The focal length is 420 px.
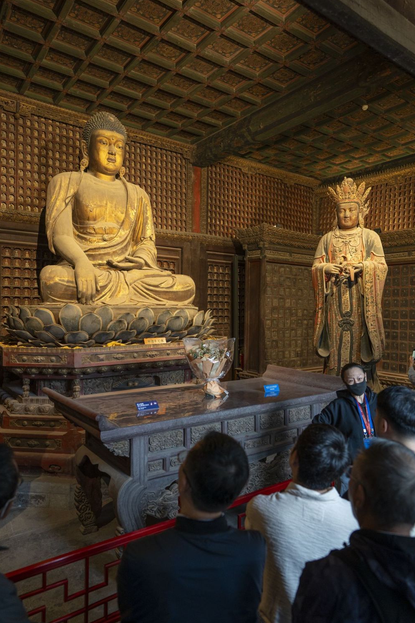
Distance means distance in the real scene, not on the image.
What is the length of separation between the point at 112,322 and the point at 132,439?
232 centimetres

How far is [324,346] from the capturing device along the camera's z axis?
204 inches

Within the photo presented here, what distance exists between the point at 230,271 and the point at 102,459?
5.71 meters

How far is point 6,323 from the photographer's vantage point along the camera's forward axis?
4.22 m

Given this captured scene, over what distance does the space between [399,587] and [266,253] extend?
255 inches

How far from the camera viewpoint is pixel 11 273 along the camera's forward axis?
5747 millimetres

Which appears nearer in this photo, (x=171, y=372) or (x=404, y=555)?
(x=404, y=555)

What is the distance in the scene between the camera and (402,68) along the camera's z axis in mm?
3985

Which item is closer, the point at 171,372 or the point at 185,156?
the point at 171,372

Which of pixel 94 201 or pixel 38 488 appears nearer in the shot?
pixel 38 488

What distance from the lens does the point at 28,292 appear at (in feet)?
19.3

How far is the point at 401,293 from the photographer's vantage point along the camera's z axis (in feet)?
24.0

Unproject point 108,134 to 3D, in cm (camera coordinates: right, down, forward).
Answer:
(-130, -231, 555)

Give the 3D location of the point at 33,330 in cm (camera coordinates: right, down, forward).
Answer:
(-161, 18, 393)

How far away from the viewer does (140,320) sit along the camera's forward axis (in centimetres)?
439

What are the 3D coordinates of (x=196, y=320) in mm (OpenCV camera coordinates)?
(-129, 101, 5039)

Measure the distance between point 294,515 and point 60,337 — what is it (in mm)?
3184

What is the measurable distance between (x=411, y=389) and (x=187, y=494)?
1.36 meters

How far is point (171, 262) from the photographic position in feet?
23.4

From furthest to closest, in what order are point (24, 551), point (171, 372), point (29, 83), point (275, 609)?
point (29, 83)
point (171, 372)
point (24, 551)
point (275, 609)

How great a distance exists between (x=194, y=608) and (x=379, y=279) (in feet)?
14.6

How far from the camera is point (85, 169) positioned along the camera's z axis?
20.1 ft

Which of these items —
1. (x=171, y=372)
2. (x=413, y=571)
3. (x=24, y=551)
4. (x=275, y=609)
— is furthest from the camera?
(x=171, y=372)
